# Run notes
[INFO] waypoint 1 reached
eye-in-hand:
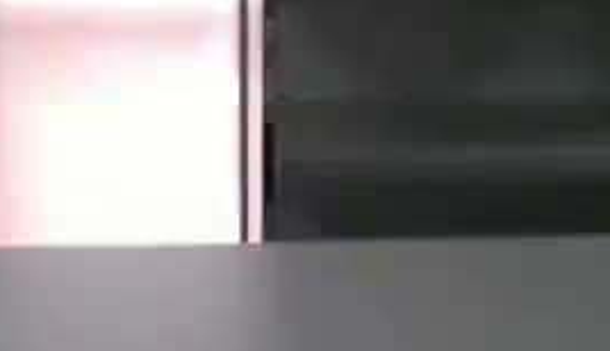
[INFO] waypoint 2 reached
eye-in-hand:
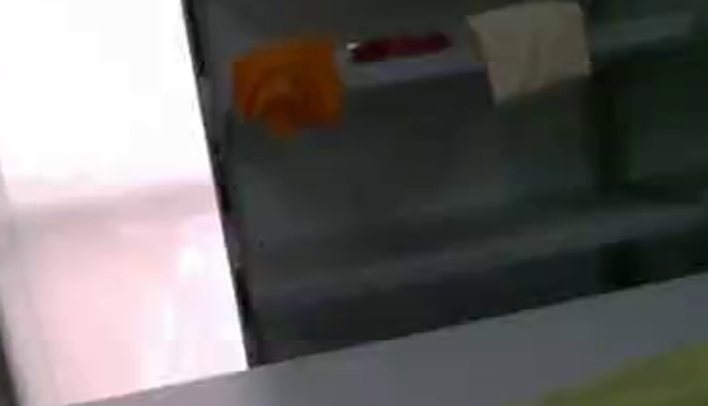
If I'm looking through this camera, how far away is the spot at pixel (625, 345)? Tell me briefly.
Depth: 0.54 meters.
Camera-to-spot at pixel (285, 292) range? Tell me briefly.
1.14 meters or so.
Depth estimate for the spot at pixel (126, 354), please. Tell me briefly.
Estimated at 1.68 meters.
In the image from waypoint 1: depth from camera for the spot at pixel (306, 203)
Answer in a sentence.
I'd estimate 1.55 meters.
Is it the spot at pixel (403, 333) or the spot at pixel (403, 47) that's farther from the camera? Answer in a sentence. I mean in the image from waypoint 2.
That's the spot at pixel (403, 333).
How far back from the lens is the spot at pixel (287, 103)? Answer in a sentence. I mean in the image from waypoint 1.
Its depth is about 1.49 meters.
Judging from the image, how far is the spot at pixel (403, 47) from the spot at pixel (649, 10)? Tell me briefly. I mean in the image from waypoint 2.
approx 0.54 meters
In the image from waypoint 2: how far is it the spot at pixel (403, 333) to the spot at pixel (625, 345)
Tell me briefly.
About 1.05 meters.
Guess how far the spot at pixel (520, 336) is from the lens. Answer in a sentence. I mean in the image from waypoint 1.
The depth is 0.48 meters.
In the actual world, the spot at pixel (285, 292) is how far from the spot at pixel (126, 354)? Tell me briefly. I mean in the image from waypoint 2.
About 0.78 meters, straight-line.
